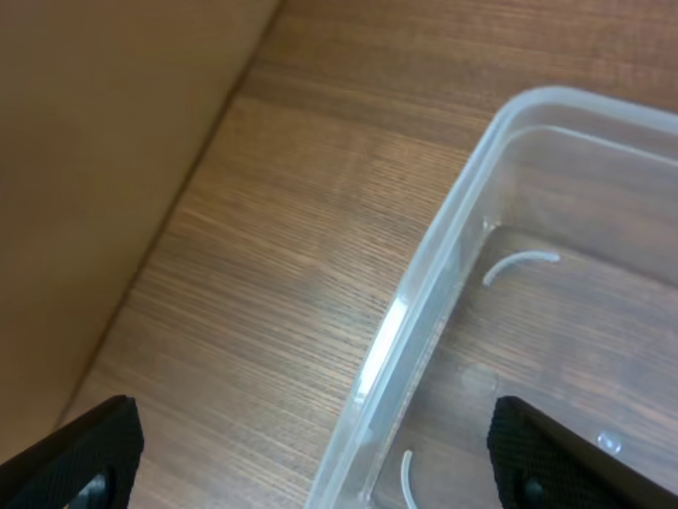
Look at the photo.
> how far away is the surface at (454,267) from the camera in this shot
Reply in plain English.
The picture puts the surface at (454,267) at a depth of 9.5 inches.
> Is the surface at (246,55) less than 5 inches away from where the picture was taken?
no
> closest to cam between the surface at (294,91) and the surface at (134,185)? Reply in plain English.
Between the surface at (134,185) and the surface at (294,91), the nearer to the camera turns out to be the surface at (134,185).
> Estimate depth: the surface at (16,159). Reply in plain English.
From the lens, the surface at (16,159) is about 6.8 inches away.
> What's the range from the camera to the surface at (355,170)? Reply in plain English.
The camera sees the surface at (355,170) at a depth of 10.5 inches.
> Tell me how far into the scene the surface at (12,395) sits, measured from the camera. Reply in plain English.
Judging by eye, the surface at (12,395) is 8.4 inches from the camera.
